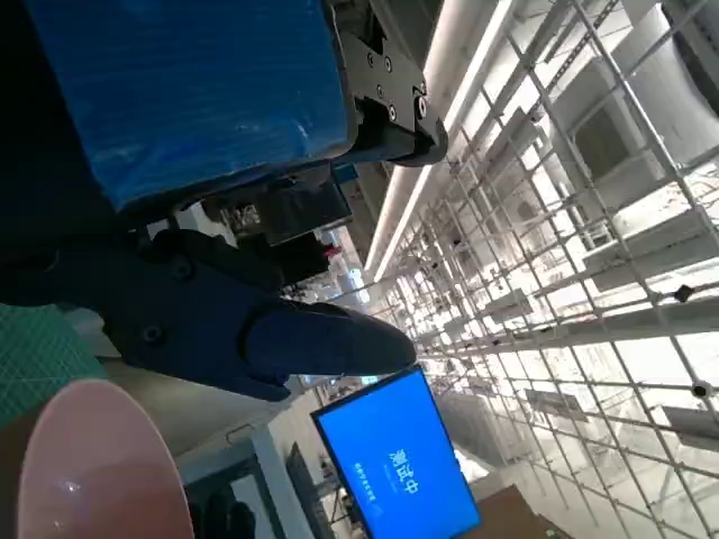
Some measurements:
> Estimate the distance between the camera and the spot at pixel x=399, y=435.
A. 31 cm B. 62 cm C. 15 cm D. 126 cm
D.
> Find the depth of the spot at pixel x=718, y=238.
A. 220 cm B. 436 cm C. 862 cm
A.
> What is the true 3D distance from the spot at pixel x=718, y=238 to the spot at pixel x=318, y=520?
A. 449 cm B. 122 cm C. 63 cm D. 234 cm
D.
